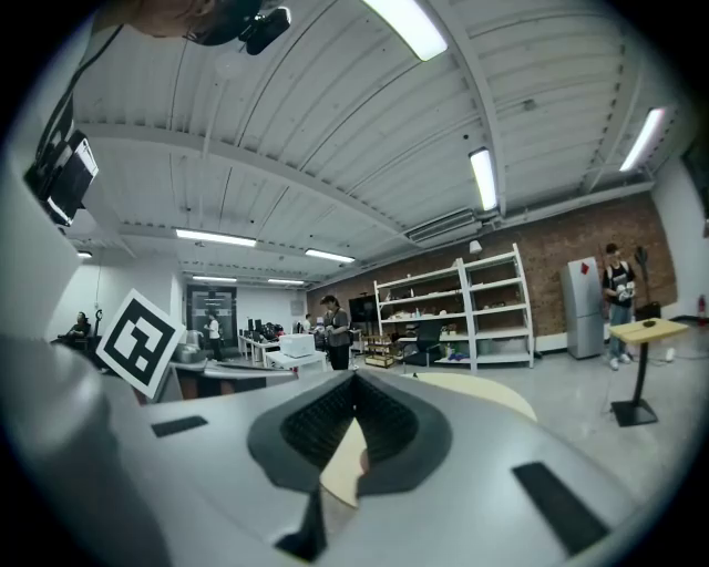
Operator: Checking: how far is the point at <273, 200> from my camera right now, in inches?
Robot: Around 80.1 in.
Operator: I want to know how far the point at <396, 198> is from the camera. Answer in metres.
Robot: Around 2.308 m.
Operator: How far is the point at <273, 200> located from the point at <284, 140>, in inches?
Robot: Around 38.3 in.
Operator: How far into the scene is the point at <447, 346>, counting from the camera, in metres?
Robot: Around 2.845 m.
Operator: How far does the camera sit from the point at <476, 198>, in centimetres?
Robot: Around 223.9 cm.
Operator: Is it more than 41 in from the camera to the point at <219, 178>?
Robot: Yes.
